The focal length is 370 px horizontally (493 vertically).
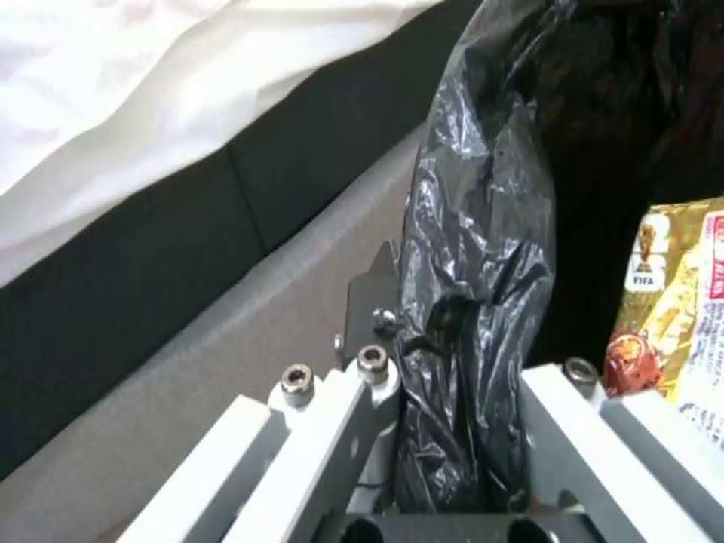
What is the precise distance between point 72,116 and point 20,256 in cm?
9.2

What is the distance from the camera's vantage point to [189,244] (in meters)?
0.337

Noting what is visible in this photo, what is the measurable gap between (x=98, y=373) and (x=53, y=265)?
0.288 ft

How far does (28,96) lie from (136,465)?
288 millimetres

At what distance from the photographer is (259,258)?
1.258 feet

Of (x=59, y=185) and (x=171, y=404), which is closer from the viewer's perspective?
(x=59, y=185)

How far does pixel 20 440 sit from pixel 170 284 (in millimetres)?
151

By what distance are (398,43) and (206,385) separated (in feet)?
1.142

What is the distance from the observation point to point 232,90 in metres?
0.296

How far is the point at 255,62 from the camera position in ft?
0.991

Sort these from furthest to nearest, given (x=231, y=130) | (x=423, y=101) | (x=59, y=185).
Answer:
(x=423, y=101)
(x=231, y=130)
(x=59, y=185)

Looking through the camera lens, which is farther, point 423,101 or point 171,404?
point 423,101

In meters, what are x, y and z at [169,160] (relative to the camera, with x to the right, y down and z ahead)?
(-0.149, -0.066, 0.283)

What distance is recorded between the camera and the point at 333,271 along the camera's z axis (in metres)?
0.408

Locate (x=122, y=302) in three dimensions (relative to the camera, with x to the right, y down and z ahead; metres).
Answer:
(-0.208, 0.019, 0.318)

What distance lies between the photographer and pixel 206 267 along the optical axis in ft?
1.157

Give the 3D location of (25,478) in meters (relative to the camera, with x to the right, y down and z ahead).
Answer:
(-0.294, 0.135, 0.318)

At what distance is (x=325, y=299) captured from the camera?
41.3cm

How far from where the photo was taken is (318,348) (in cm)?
43.2

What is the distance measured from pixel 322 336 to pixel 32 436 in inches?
10.61

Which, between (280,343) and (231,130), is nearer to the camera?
(231,130)

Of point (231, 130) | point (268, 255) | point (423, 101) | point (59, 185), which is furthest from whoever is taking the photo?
point (423, 101)

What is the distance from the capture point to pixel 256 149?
0.347m
